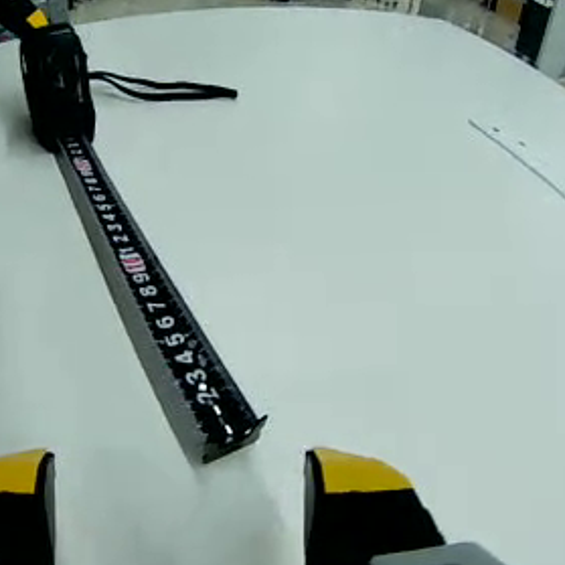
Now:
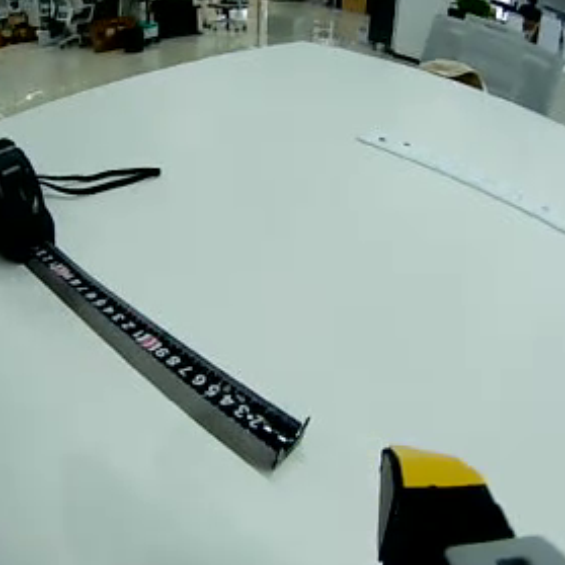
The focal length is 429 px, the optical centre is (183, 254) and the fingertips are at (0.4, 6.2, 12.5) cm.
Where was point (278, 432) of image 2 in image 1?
[227, 419]
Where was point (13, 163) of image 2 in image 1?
[63, 45]
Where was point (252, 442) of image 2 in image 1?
[189, 421]
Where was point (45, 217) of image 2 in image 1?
[87, 109]
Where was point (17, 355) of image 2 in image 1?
[2, 241]
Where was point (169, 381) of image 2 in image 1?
[131, 313]
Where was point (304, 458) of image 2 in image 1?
[245, 463]
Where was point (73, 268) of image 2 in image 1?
[97, 166]
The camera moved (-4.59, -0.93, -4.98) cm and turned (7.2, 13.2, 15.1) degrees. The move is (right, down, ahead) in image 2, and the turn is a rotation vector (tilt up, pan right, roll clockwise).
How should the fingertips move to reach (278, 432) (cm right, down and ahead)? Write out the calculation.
Match in image 1: (227, 419)
Lens distortion: large, but it mostly cancels out here
With the camera's turn undone = (227, 419) rotated by (-7.2, -13.2, -15.1) degrees = (179, 477)
Parallax in x = 179 − 278 = -99 px
Pixels from centre = 179 − 183 = -4 px
Depth = (focal length × move right − pixels from centre × move ahead) ÷ parallax = (429 × (-4.59) − (-4) × (-4.98)) ÷ (-99) = (-1969.11 − 19.92) ÷ (-99) = -1989.03 ÷ (-99) = 20.1 cm
Right of the camera ≈ 4.8 cm
Down from the camera ≈ 9.0 cm
Offset = (right, down, depth) − fingertips = (4.8, 9.0, 20.1) − (0.4, 6.2, 12.5) = (4.4, 2.8, 7.6) cm
Between the fingers? no
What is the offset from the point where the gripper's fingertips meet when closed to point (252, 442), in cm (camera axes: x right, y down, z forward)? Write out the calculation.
Match in image 1: (189, 421)
Lens distortion: large, but it mostly cancels out here
With the camera's turn undone = (189, 421) rotated by (-7.2, -13.2, -15.1) degrees = (142, 494)
Parallax in x = 142 − 252 = -110 px
Pixels from centre = 142 − 183 = -41 px
Depth = (focal length × move right − pixels from centre × move ahead) ÷ parallax = (429 × (-4.59) − (-41) × (-4.98)) ÷ (-110) = (-1969.11 − 204.18) ÷ (-110) = -2173.29 ÷ (-110) = 19.8 cm
Right of the camera ≈ 3.4 cm
Down from the camera ≈ 9.3 cm
Offset = (right, down, depth) − fingertips = (3.4, 9.3, 19.8) − (0.4, 6.2, 12.5) = (3.0, 3.1, 7.3) cm
Between the fingers? no
